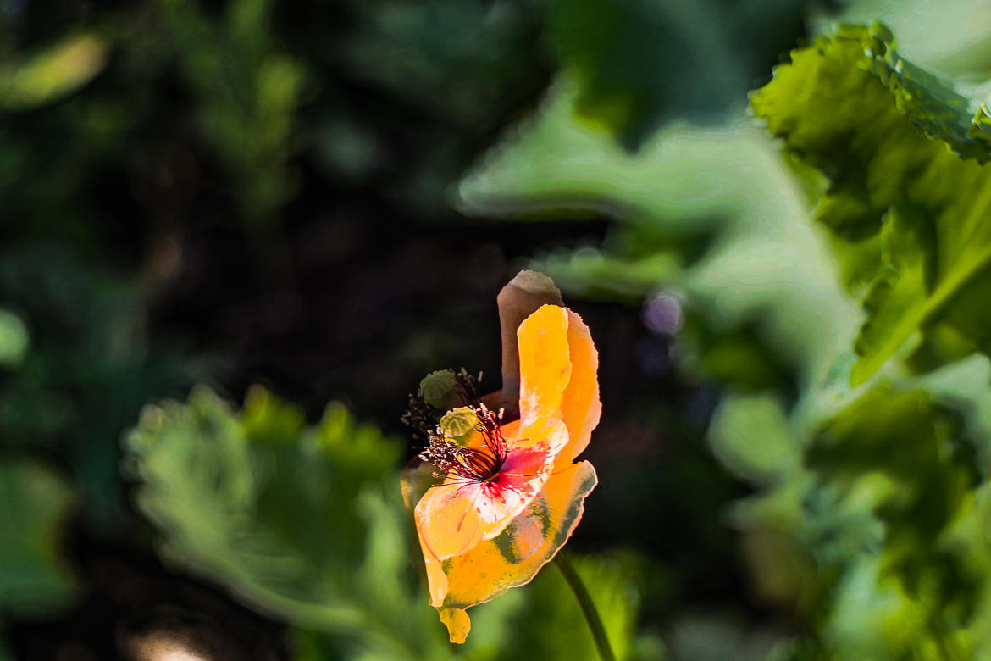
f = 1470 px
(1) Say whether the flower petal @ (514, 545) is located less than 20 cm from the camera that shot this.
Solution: No
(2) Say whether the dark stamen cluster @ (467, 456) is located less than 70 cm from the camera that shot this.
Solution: Yes
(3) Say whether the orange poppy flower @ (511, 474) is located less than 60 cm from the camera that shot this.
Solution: Yes
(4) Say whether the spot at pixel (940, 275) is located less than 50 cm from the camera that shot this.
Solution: Yes
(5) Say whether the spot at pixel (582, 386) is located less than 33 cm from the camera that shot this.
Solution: Yes
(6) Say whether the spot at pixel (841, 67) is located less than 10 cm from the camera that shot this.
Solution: No
